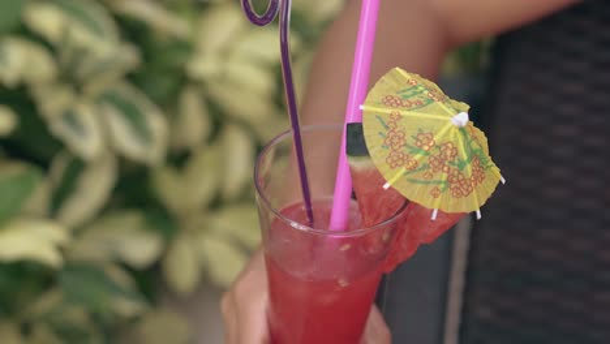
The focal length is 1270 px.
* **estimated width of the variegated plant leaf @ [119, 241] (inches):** 2.0
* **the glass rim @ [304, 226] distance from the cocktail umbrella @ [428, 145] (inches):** 3.8
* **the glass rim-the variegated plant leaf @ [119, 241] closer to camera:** glass rim
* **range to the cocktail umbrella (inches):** 22.5
